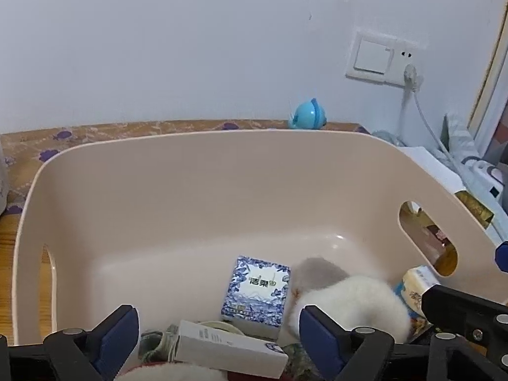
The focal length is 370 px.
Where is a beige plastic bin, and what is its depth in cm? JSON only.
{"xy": [172, 177], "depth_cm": 28.5}
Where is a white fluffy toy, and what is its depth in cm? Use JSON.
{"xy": [355, 301], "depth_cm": 25.3}
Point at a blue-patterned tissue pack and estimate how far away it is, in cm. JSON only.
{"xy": [256, 292], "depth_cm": 28.3}
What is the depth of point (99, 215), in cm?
28.2
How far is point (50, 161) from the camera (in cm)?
22.5
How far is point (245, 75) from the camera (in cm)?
53.2
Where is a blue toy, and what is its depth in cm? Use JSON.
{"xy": [308, 115], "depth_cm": 49.5}
